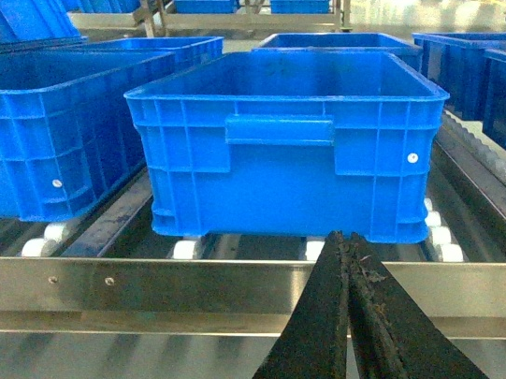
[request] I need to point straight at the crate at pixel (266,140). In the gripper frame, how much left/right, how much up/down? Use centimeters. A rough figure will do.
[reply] Left: 5 centimeters / down: 9 centimeters
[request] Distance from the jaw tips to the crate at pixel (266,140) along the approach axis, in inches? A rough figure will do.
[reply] 9 inches
